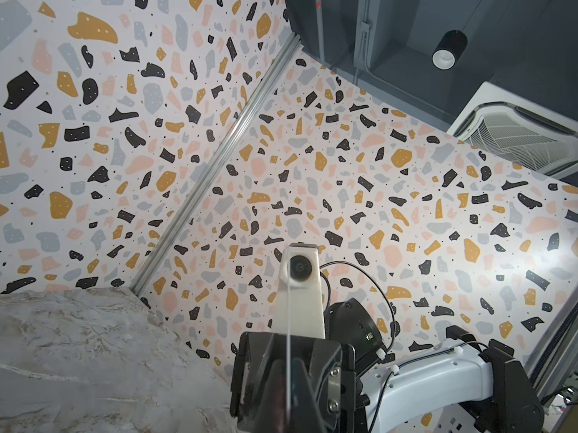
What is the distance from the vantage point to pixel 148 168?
0.65 metres

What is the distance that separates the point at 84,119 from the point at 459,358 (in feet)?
2.30

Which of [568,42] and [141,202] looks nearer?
[141,202]

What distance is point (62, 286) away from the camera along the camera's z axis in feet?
2.00

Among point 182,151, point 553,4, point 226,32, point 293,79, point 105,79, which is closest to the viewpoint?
point 105,79

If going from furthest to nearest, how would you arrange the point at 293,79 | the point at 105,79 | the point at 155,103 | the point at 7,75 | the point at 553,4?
the point at 553,4 → the point at 293,79 → the point at 155,103 → the point at 105,79 → the point at 7,75

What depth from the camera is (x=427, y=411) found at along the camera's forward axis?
315 mm

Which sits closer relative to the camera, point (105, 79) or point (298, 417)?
point (298, 417)

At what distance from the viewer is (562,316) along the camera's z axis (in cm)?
62.0

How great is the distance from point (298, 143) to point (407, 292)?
527 mm

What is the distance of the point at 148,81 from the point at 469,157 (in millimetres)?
848

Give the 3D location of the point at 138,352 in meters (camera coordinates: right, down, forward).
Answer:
(-0.339, 0.288, 0.568)

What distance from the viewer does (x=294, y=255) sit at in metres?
0.23

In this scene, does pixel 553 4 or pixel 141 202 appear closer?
pixel 141 202

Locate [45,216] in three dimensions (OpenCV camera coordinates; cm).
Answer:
(-47.9, 0.0, 50.6)

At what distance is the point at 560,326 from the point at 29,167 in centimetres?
114.4

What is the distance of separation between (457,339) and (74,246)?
2.539ft

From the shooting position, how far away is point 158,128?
617mm

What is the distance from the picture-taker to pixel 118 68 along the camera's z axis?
1.590ft

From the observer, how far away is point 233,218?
2.733 feet

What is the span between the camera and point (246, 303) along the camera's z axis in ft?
2.57

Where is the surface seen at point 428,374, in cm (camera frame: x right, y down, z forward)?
(17.7, 18.8, 32.2)

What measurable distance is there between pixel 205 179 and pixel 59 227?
0.39 meters
